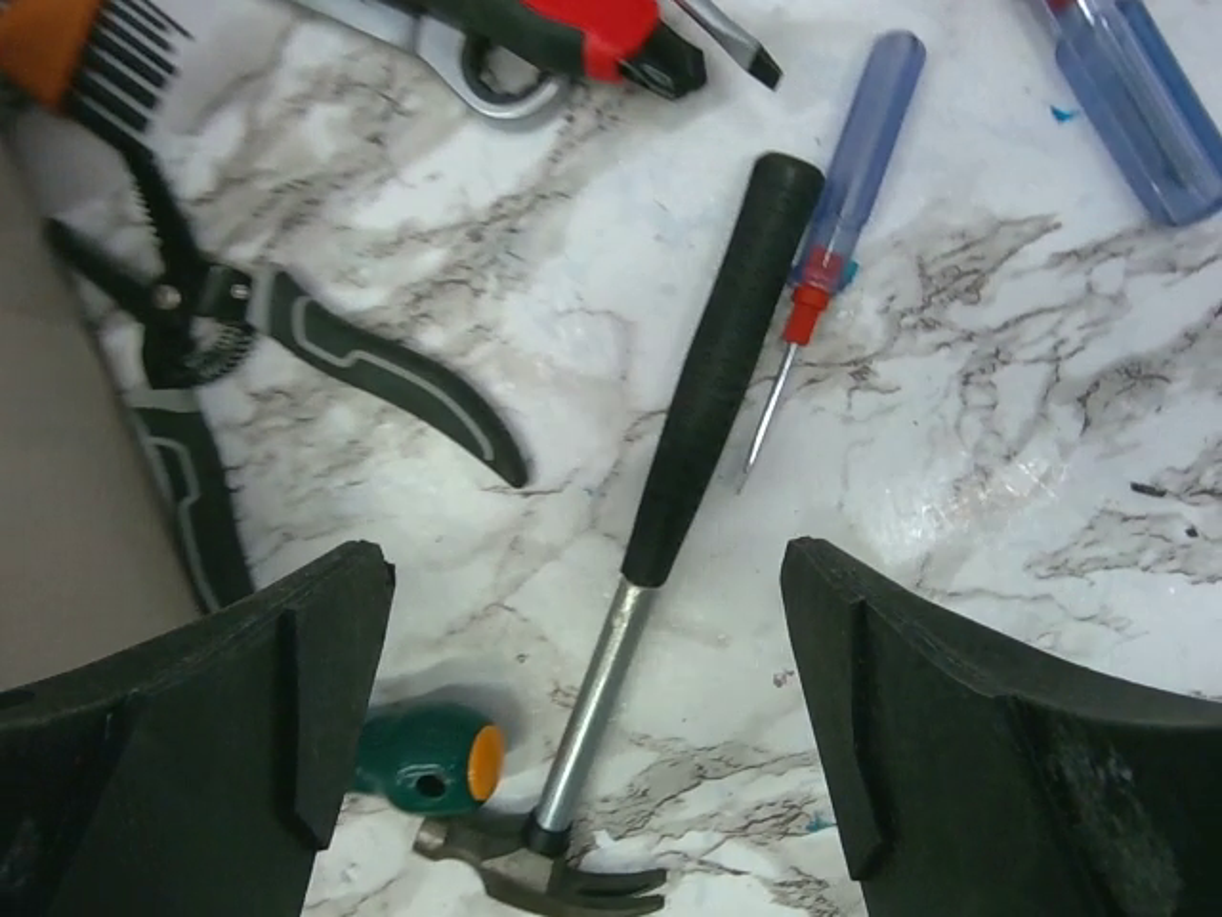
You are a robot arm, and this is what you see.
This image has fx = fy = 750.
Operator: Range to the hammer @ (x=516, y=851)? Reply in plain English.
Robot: It's 24 cm away.
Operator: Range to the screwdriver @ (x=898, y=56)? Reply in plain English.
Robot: It's 20 cm away.
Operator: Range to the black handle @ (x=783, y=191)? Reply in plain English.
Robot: It's 20 cm away.
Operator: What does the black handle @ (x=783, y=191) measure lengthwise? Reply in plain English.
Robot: Estimated 13 cm.
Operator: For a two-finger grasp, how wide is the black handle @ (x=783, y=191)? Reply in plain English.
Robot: About 2 cm.
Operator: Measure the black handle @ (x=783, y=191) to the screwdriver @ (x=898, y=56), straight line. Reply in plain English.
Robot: The distance is about 5 cm.
